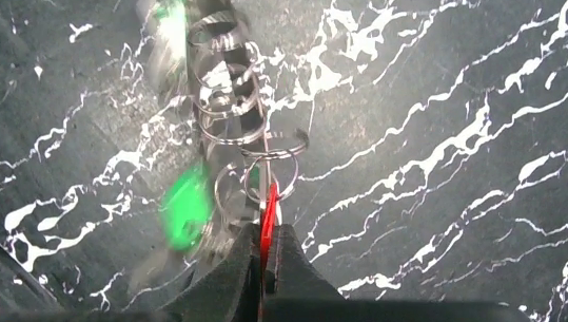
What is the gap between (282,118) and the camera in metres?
0.303

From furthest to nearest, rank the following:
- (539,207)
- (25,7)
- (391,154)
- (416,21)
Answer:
(539,207), (391,154), (416,21), (25,7)

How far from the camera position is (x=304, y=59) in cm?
29.4

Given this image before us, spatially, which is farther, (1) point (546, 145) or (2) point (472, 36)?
(1) point (546, 145)

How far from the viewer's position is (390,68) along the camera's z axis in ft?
0.991

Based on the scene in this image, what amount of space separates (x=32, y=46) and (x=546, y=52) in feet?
1.088

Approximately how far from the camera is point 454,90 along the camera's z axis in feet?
1.022

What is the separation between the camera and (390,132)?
0.314 metres

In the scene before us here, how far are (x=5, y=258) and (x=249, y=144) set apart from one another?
184 millimetres

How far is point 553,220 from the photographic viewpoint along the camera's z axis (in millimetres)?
349

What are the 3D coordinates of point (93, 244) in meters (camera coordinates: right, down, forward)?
(-0.130, 0.057, 0.312)

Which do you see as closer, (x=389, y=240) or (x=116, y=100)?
(x=116, y=100)

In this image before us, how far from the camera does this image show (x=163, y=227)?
0.314 m

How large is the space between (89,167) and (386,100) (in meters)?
0.200

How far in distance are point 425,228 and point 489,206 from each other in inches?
2.05

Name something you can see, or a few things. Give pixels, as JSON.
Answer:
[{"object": "red plastic-headed key", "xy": [269, 211]}, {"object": "silvery looped-wire keyring", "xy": [228, 102]}]

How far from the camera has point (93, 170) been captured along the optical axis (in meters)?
0.298

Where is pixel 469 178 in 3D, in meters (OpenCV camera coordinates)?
(0.136, 0.013, 0.331)
